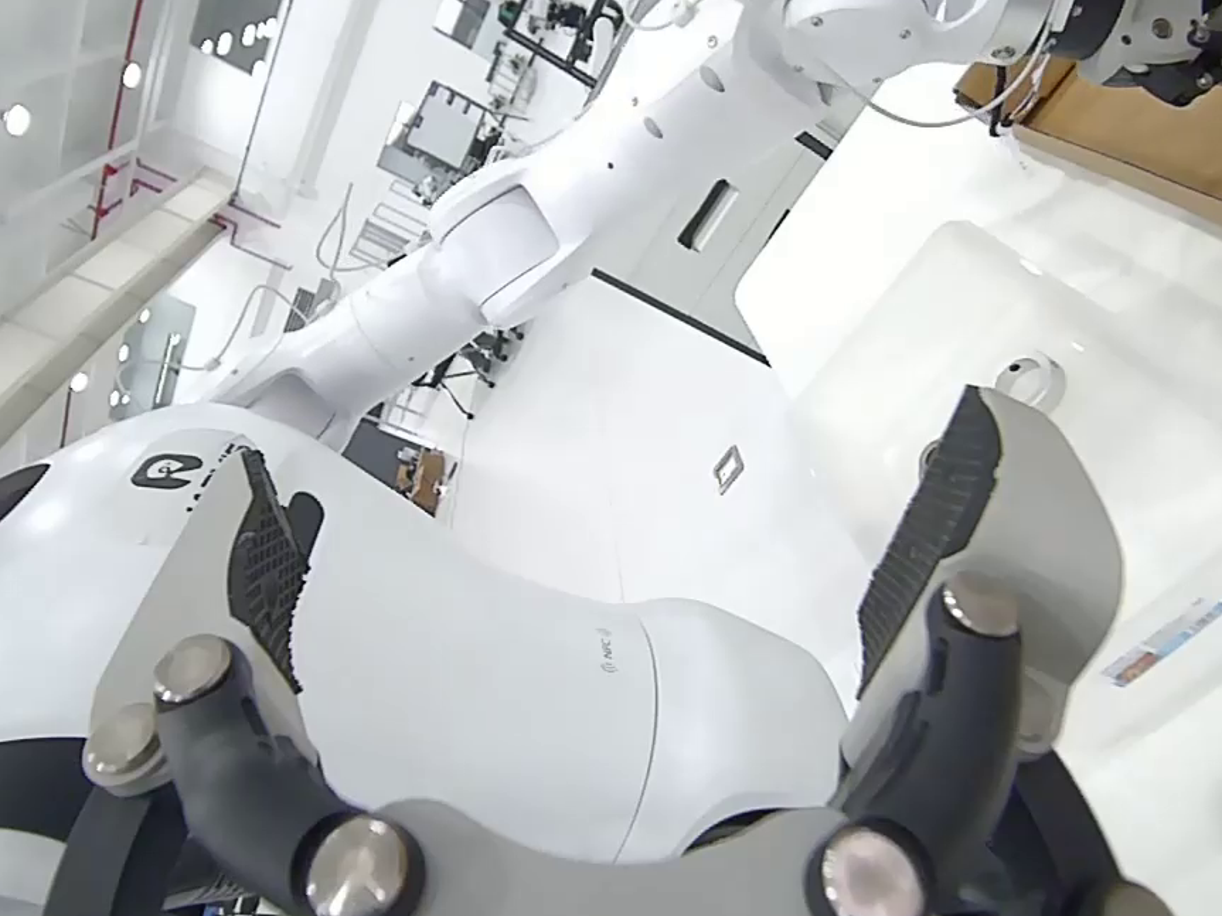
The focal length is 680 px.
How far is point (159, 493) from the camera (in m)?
0.362
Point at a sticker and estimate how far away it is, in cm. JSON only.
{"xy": [1183, 627], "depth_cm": 33.4}
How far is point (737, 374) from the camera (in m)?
2.068
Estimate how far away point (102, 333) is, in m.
4.714
